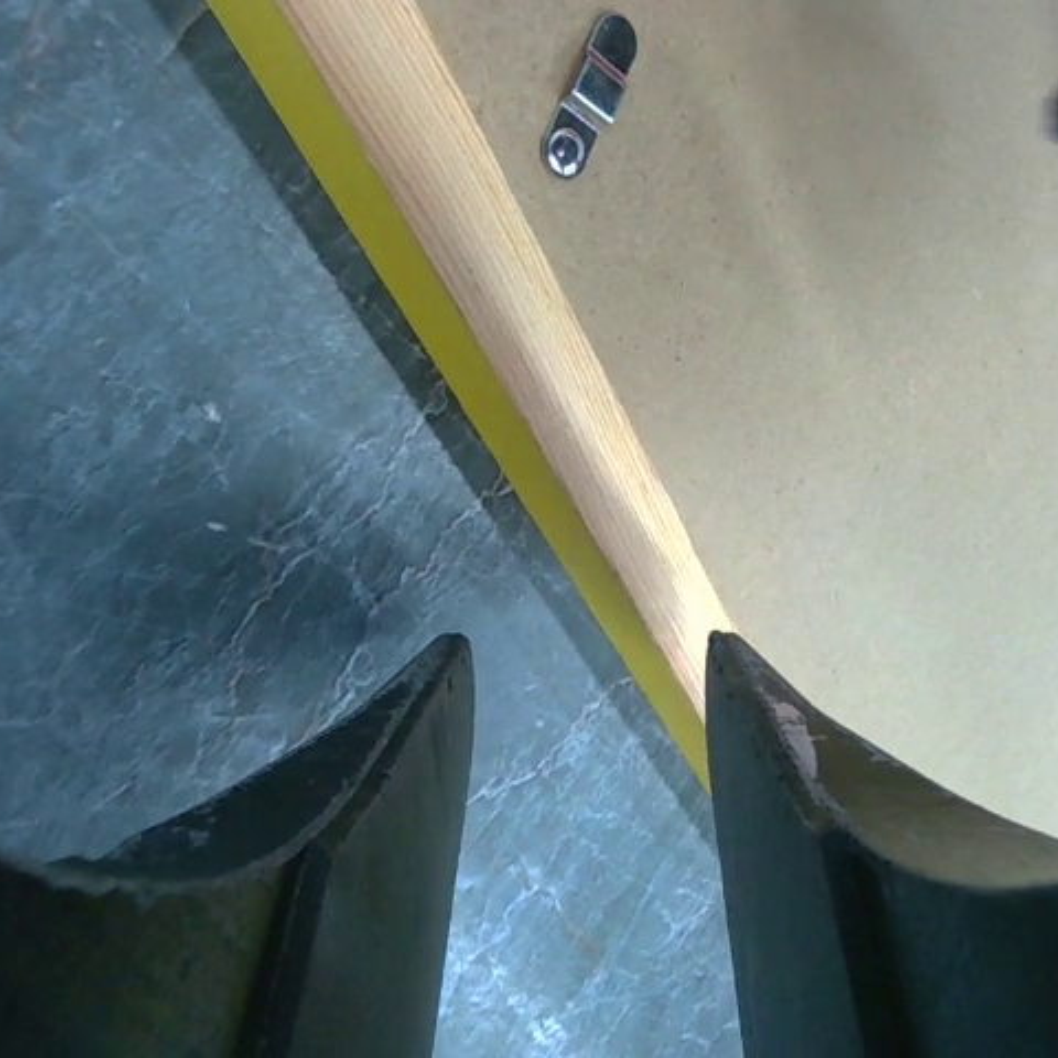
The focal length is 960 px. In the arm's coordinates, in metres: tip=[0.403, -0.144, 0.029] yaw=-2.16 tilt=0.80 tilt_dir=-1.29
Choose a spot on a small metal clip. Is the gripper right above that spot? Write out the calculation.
Small metal clip: pixel (591, 104)
Where the gripper would land: (521, 612)
Offset right in the picture ~ 0.008 m
Offset up in the picture ~ 0.080 m
Picture right, in the arm's axes = (cos(yaw), sin(yaw)) = (cos(-2.16), sin(-2.16)) = (-0.556, -0.831)
Picture up, in the arm's axes = (-sin(yaw), cos(yaw)) = (0.831, -0.556)
Move = offset right * picture right + offset up * picture up = 0.008 * (-0.556, -0.831) + 0.080 * (0.831, -0.556) = (0.062, -0.051) m
Goal = tip + move = (0.403, -0.144) + (0.062, -0.051) = (0.465, -0.195) m
Length of the move = sqrt(0.062**2 + (-0.051)**2) = 0.080 m
Lined up (within 0.02 m)? 0.080 >= 0.02, so no
